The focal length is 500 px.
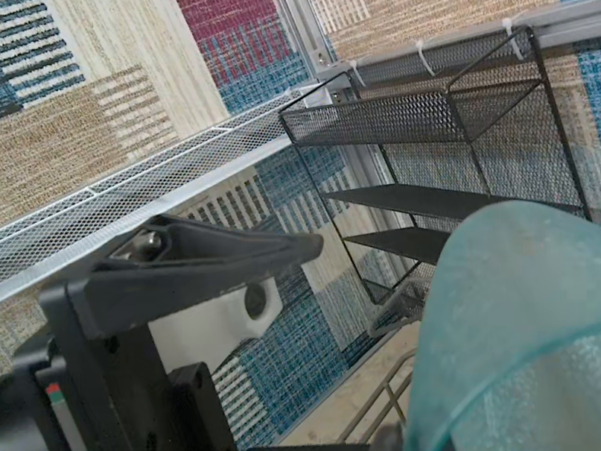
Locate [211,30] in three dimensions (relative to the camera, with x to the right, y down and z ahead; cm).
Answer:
(-11.8, -25.6, 72.3)

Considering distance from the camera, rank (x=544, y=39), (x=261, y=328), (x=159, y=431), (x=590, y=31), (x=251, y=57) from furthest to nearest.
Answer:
(x=251, y=57) > (x=544, y=39) > (x=590, y=31) > (x=261, y=328) > (x=159, y=431)

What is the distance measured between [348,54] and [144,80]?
0.900 feet

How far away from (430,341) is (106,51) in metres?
0.667

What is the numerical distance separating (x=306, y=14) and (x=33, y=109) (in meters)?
0.364

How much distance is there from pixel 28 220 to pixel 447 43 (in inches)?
19.54

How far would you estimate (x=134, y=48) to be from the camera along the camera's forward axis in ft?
2.248

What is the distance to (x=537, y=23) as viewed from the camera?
1.307 ft

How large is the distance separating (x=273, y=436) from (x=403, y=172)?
426 millimetres

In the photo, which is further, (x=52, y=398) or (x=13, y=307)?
(x=13, y=307)

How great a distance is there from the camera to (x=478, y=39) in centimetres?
46.0

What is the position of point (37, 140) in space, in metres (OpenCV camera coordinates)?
(-0.293, -0.097, 0.656)

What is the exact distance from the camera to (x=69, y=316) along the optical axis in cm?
18.1

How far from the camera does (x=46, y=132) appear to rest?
2.160 ft

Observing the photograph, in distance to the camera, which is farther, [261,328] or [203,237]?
[261,328]

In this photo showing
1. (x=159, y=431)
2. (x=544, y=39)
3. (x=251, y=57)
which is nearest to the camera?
(x=159, y=431)

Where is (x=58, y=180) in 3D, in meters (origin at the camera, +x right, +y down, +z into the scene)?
(-0.275, -0.055, 0.670)

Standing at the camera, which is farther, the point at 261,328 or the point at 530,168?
the point at 530,168

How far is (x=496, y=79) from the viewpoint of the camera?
0.476 meters

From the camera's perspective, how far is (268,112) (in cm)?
72.5

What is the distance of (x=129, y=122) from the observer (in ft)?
2.277

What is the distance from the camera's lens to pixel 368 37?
26.17 inches
